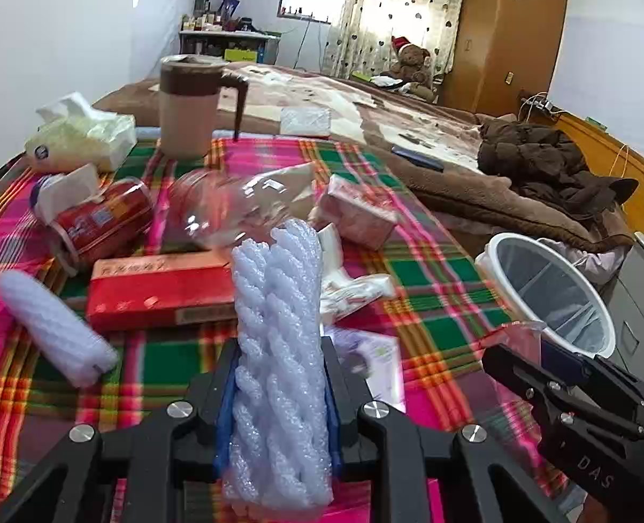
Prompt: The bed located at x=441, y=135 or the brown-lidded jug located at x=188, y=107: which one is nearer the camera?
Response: brown-lidded jug

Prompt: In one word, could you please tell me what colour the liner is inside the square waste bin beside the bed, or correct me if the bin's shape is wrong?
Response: Round

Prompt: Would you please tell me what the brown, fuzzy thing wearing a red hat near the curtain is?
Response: A teddy bear

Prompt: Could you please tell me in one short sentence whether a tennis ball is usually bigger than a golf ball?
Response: Yes, a tennis ball is bigger than a golf ball.

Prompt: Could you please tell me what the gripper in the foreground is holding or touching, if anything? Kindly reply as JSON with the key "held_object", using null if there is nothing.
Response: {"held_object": "white foam net sleeve"}

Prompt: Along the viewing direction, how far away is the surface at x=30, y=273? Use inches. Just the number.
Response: 7.4

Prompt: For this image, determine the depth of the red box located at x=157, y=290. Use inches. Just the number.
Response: 7.7

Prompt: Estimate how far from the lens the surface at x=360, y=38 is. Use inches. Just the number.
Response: 86.9

